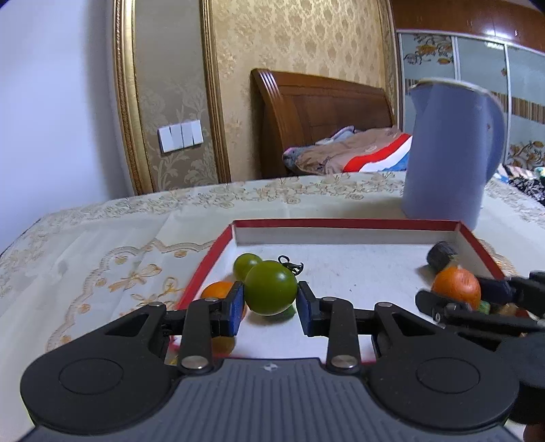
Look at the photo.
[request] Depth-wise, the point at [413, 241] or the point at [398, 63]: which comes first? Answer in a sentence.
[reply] The nearer to the camera, of the point at [413, 241] and the point at [398, 63], is the point at [413, 241].
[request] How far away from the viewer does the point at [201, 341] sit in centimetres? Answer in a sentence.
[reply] The point at [201, 341] lies at roughly 7.1 cm from the camera.
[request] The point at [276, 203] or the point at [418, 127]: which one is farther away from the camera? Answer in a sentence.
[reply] Of the point at [276, 203] and the point at [418, 127], the more distant from the viewpoint is the point at [276, 203].
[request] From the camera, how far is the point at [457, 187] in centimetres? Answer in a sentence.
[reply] The camera sees the point at [457, 187] at a depth of 30.1 cm.
